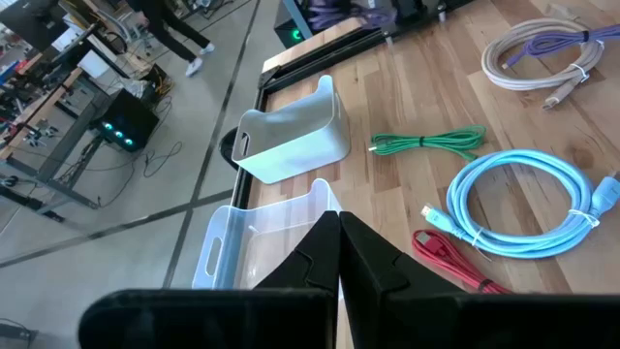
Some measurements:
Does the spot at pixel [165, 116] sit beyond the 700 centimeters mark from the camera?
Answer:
No.
